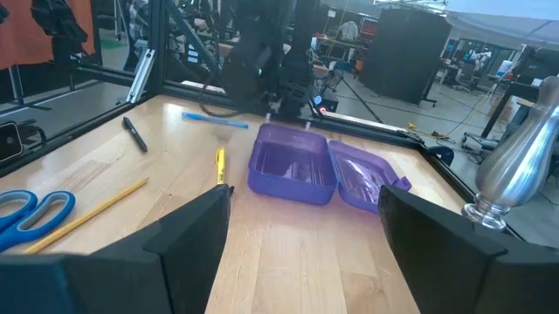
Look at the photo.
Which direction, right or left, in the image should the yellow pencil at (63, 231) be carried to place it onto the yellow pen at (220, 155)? Right
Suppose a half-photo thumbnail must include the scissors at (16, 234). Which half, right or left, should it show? Left
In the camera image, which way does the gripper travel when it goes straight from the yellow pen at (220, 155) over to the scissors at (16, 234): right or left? Left
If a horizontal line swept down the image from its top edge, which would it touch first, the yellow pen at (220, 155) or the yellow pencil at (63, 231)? The yellow pen
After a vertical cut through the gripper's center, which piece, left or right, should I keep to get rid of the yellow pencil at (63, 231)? Right
